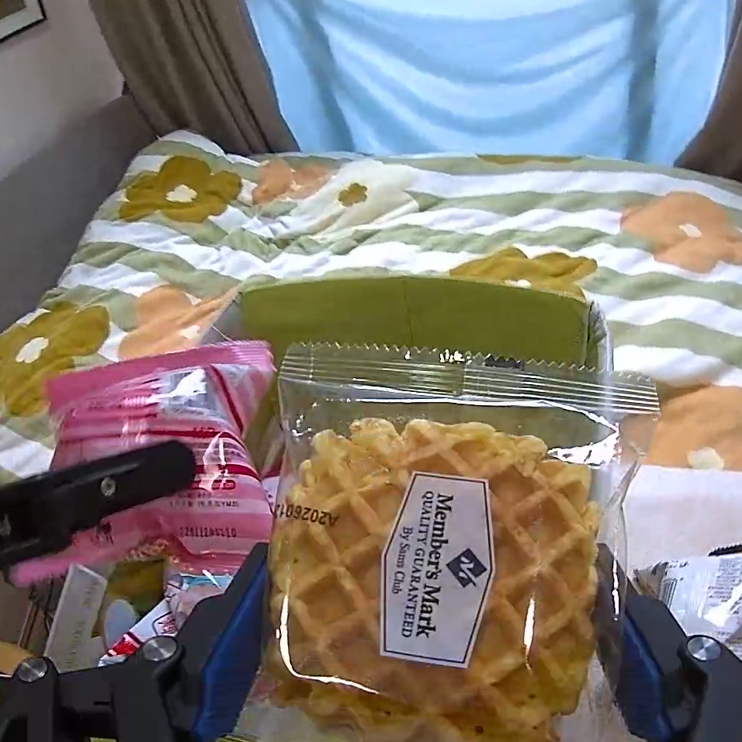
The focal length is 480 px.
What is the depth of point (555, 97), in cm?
105.2
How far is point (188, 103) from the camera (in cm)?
102.0
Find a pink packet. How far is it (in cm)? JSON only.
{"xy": [199, 398], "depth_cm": 16.2}
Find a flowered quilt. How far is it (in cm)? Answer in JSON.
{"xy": [729, 292], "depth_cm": 66.7}
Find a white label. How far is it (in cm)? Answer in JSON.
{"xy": [441, 552], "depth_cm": 9.5}
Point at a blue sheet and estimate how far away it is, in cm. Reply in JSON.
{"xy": [501, 47], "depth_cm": 96.2}
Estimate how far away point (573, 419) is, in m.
0.115
